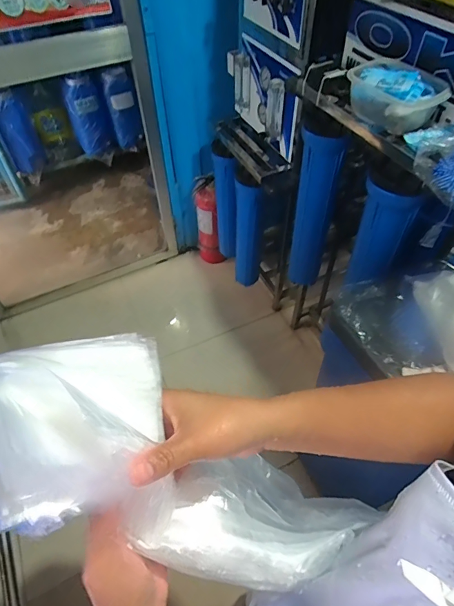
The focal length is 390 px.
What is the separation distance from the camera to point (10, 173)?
2146 millimetres

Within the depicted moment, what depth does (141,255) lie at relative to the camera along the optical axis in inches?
82.84

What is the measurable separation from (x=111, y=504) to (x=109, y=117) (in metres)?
2.339

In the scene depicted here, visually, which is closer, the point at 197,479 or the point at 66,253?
the point at 197,479

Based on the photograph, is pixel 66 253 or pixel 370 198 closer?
pixel 370 198

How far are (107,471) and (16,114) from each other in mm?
2303

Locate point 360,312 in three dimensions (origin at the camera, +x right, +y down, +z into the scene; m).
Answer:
(0.270, 0.019, 0.790)

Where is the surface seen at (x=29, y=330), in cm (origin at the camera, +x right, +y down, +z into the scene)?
(-84.9, 11.7, 167.5)

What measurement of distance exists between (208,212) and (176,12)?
0.719 meters

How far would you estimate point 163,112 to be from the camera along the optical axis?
4.714 ft

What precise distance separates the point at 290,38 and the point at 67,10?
662mm

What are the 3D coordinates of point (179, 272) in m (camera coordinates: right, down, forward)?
(-0.239, -0.150, 1.946)

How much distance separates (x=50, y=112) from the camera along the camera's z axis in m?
2.266

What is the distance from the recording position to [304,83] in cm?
87.8

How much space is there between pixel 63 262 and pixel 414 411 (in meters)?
2.012

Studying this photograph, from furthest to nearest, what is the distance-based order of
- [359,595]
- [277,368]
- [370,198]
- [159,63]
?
[277,368] > [159,63] > [370,198] > [359,595]

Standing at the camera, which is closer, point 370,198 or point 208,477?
point 208,477

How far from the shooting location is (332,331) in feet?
2.611

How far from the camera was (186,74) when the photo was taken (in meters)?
1.368

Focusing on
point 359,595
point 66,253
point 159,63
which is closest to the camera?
point 359,595

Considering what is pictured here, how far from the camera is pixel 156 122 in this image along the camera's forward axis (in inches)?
57.68

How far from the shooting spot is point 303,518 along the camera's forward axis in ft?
1.342

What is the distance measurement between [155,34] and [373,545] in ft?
4.817
